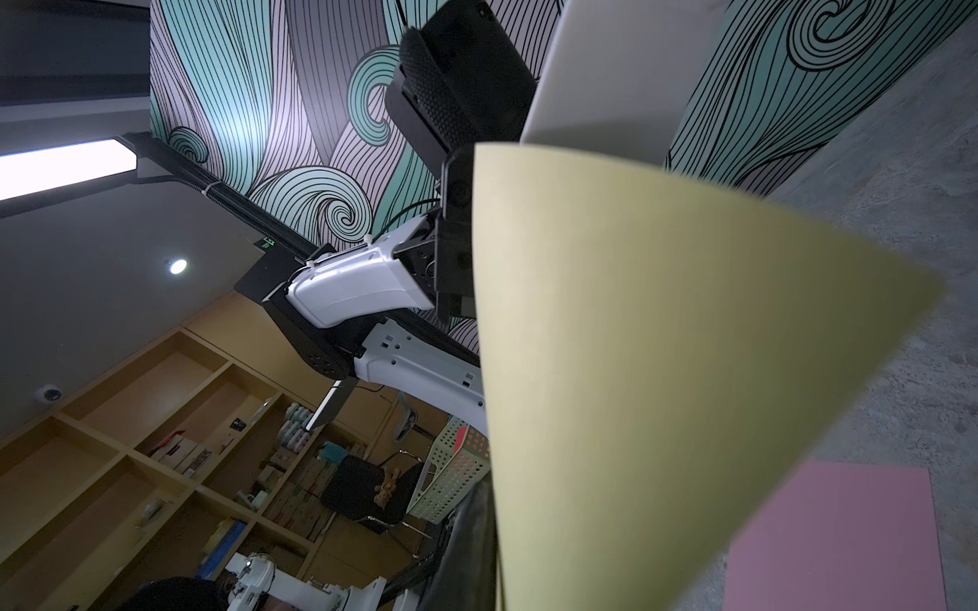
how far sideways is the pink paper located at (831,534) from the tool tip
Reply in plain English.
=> For the fingers to line up with the pink paper located at (831,534), the hand should shift 0.224m to the right.
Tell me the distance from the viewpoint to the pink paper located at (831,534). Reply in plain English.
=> In this image, the depth of the pink paper located at (831,534) is roughly 0.232m.
